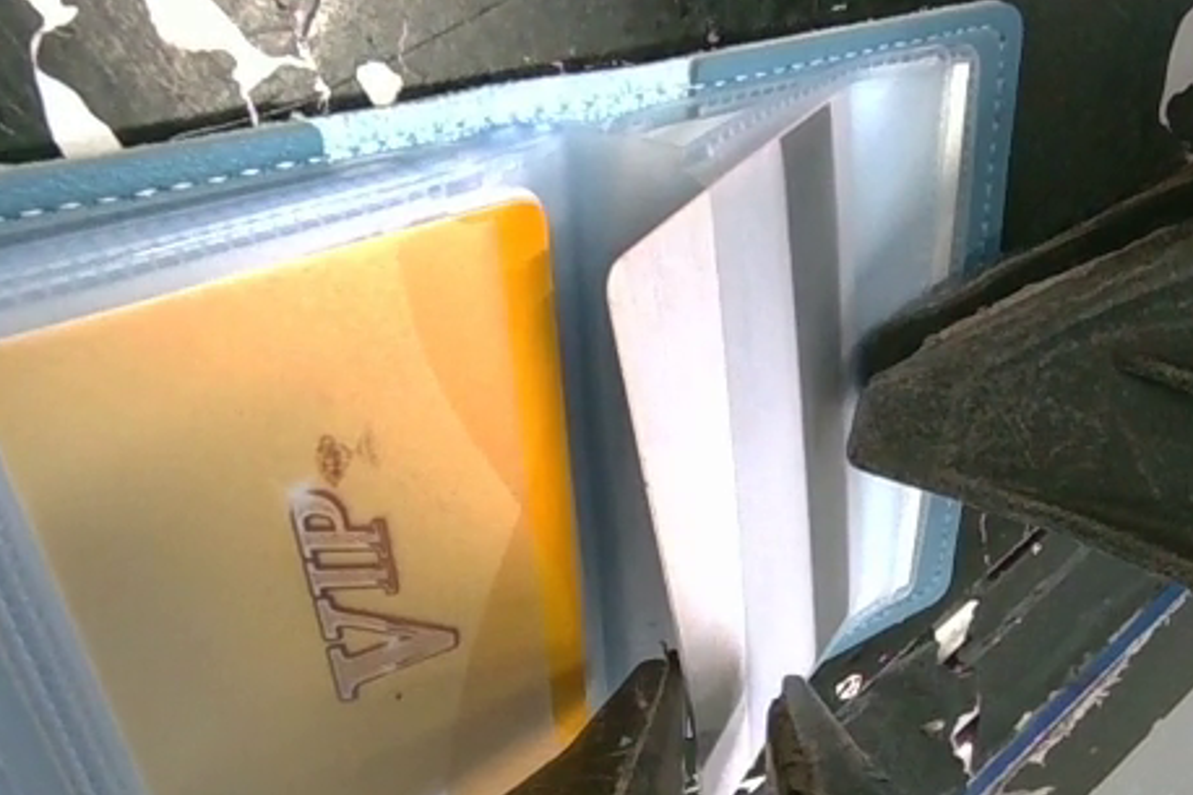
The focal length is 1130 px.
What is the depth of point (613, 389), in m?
0.131
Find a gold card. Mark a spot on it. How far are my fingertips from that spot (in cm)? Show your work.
Where the fingertips would meet: at (719, 680), depth ≈ 14.9 cm
Gold card: at (277, 436), depth ≈ 10.6 cm
Ahead = object depth − fingertip depth = 10.6 − 14.9 = -4.3 cm
Right of the fingertips ≈ -4.1 cm
Down from the fingertips ≈ -2.8 cm
Straight-line distance = √(ahead² + right² + down²) = √((-4.3)² + (-4.1)² + (-2.8)²) = 6.6 cm
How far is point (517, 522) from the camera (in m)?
0.128
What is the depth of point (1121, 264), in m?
0.128
